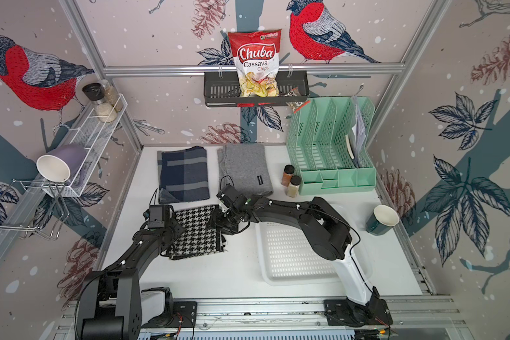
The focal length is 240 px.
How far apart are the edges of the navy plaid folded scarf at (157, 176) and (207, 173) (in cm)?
23.0
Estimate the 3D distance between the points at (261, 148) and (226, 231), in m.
0.478
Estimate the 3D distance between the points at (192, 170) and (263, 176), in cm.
33.6
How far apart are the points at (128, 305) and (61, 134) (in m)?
0.621
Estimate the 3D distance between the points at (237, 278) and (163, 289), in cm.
27.0
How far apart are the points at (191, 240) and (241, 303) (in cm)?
27.0
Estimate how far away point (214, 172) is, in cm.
112.0
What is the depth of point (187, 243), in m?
0.852
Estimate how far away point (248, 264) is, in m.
0.857
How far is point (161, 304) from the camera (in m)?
0.630
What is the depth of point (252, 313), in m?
0.762
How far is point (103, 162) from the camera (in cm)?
100.3
